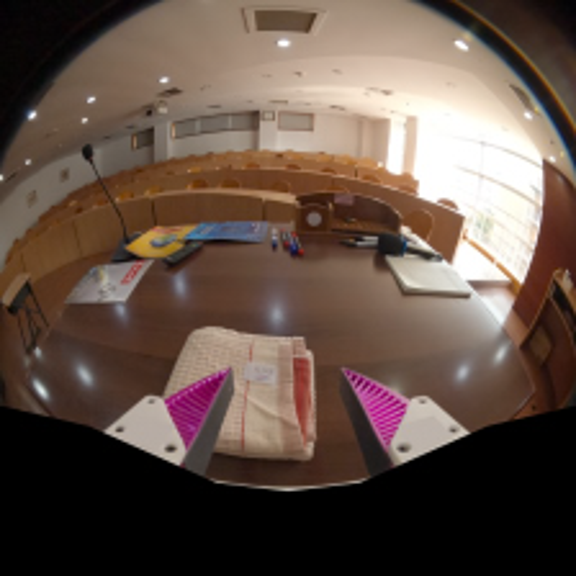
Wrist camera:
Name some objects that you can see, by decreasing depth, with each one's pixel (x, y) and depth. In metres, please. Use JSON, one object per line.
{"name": "wooden chair", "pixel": [199, 183], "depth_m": 3.074}
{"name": "wooden chair", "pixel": [281, 186], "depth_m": 2.594}
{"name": "wooden chair", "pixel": [420, 222], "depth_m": 1.908}
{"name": "wooden desk clock", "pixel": [315, 217], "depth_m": 0.748}
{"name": "black microphone", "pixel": [387, 243], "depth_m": 0.664}
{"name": "black remote control", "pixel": [191, 248], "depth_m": 0.636}
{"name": "black microphone", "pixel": [122, 253], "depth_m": 0.598}
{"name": "white notebook", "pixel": [415, 273], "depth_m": 0.564}
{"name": "folded beige towel", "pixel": [271, 412], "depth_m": 0.240}

